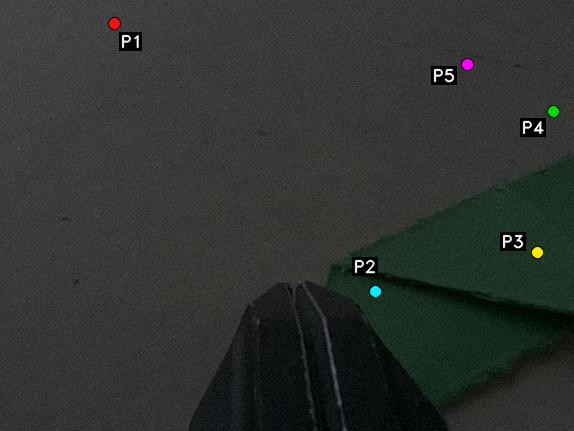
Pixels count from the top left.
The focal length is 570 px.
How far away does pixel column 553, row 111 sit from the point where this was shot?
14.1 centimetres

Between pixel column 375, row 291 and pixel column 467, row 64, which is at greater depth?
Pixel column 467, row 64

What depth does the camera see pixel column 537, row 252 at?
11.3 centimetres

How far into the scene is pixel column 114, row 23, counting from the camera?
15.6 centimetres

